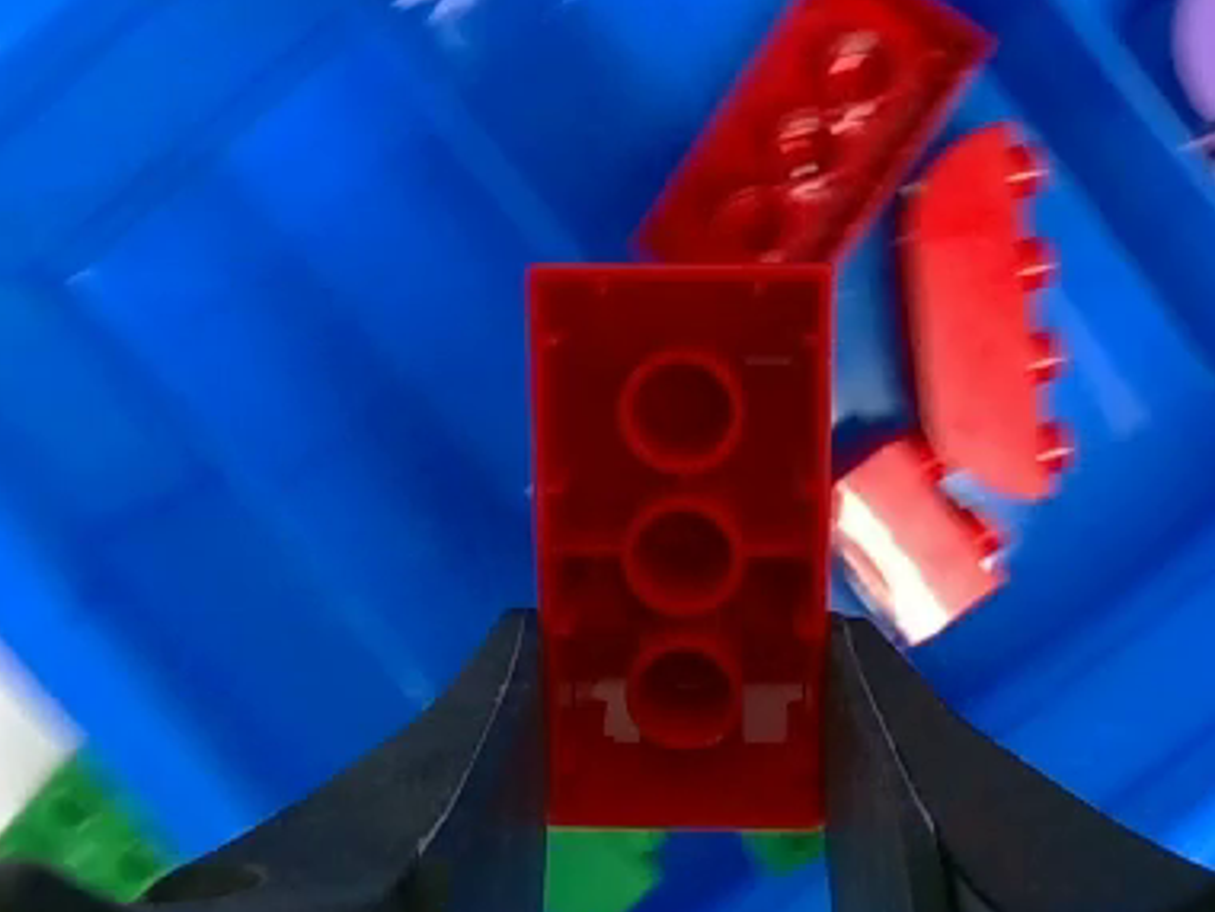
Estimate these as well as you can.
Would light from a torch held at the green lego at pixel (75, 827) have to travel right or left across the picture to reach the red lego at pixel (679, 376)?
Right

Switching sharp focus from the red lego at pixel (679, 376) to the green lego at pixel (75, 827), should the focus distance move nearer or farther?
Farther

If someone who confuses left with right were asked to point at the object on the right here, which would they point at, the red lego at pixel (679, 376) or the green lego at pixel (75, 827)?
The green lego

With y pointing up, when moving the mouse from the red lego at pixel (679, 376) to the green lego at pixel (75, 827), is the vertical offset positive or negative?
Negative

